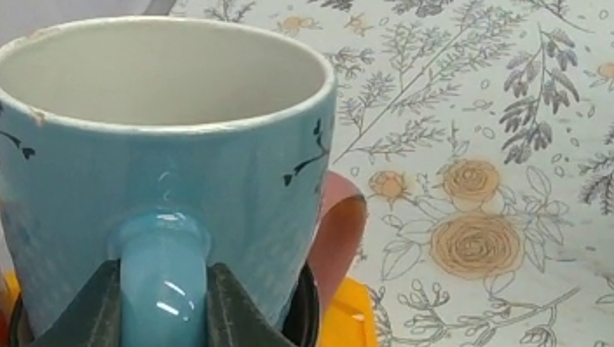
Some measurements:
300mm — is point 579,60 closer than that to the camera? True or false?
False
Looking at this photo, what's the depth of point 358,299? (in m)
0.307m
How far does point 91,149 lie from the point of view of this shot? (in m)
0.143m
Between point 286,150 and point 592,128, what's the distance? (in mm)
287mm
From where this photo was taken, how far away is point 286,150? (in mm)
157mm
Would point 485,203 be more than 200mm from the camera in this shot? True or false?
True
